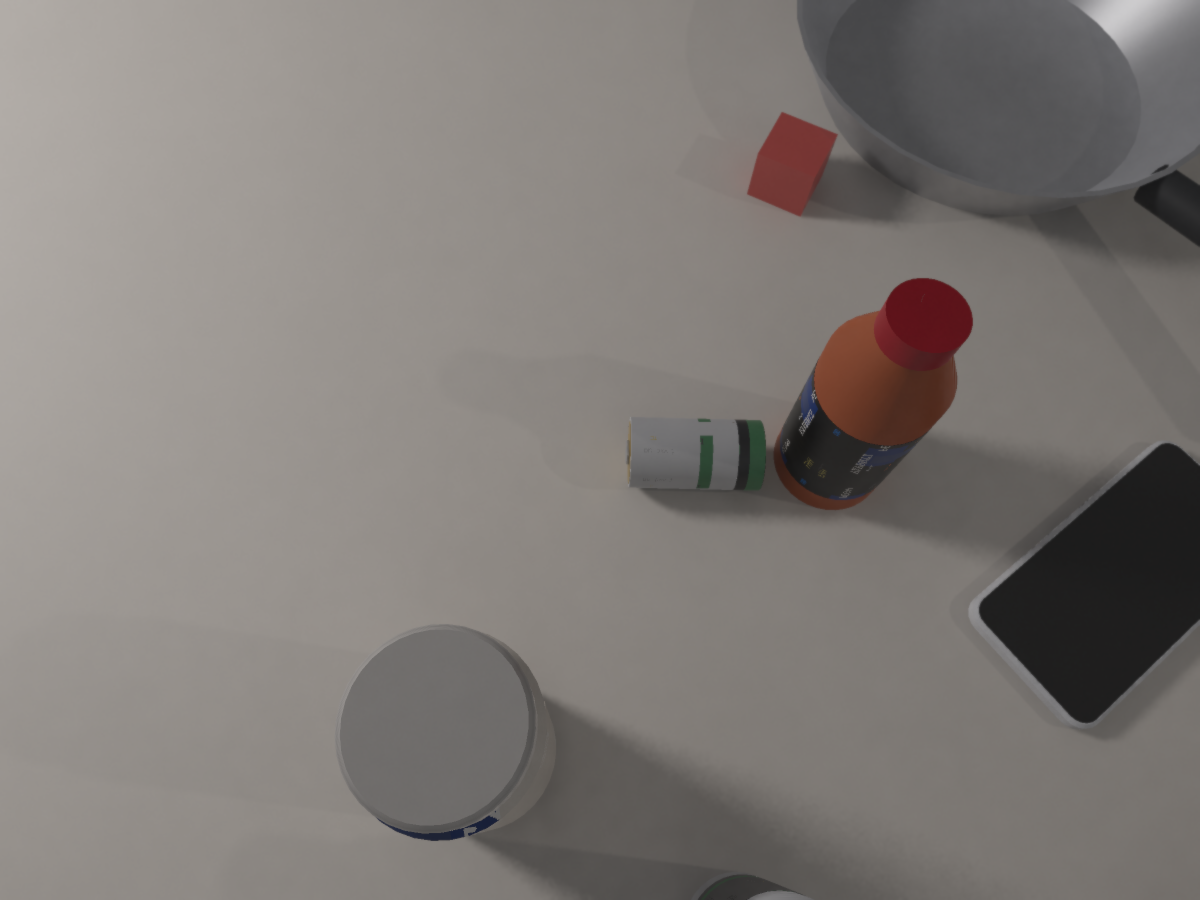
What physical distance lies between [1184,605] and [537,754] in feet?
1.015

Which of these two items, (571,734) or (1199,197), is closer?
(571,734)

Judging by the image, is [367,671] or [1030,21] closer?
[367,671]

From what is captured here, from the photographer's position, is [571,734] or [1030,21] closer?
[571,734]

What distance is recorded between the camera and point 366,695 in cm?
24.9

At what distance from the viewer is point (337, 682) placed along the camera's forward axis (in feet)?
1.227

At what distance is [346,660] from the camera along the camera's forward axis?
1.239 ft

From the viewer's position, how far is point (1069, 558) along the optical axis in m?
0.393

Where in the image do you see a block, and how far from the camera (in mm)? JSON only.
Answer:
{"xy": [791, 163], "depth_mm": 447}

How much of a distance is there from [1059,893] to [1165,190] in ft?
1.105

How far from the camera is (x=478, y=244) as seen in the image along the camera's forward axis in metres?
0.463

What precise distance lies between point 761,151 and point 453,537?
10.02 inches

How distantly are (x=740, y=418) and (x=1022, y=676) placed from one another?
0.170 m

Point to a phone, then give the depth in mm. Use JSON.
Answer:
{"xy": [1103, 590], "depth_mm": 388}

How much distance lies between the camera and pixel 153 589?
1.273 feet

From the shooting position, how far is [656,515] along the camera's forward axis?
0.406 meters

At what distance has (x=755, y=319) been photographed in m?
0.448

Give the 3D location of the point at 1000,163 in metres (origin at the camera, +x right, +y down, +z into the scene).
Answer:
(0.227, -0.162, 0.486)

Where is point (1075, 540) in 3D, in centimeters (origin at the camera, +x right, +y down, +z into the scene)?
(22.0, 4.2, 39.7)
